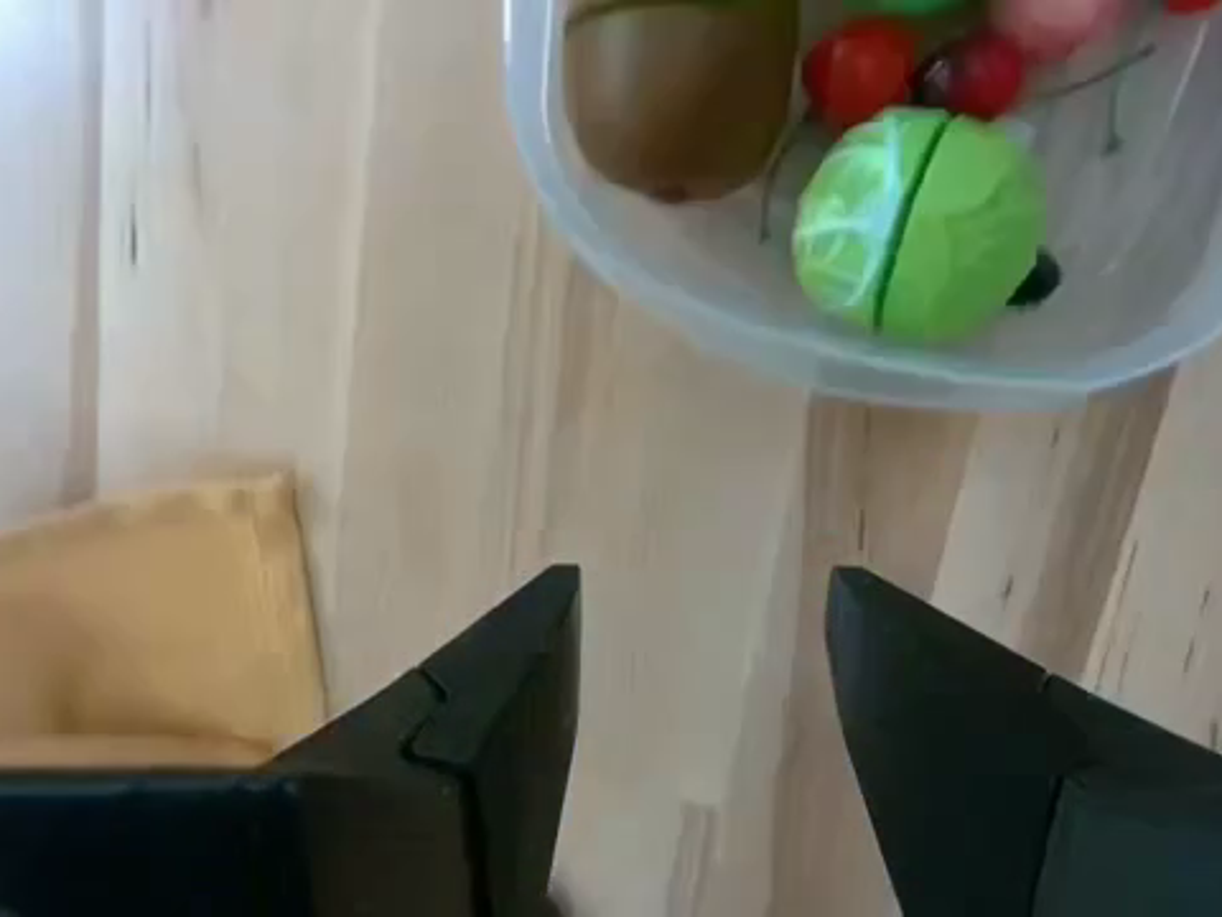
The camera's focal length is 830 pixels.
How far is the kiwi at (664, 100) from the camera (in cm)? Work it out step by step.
Actual size: about 4.9 cm
Edge pixels: (568, 100), (787, 100)
Size in pixels = 787 - 568 = 219 px
Depth = focal length * actual size / size in pixels = 830 * 4.9 / 219 = 18.6 cm
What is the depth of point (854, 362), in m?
0.216
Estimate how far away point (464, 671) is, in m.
0.072
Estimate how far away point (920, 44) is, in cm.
19.3
